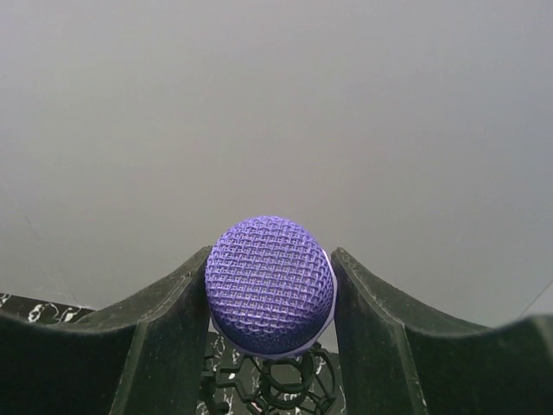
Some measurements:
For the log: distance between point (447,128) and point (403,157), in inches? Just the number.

2.0

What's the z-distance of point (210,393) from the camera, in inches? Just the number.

13.1

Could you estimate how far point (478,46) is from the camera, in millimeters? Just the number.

287

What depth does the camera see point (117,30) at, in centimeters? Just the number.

33.9

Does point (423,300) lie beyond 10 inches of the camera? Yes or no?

yes

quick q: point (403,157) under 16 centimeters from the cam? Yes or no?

no

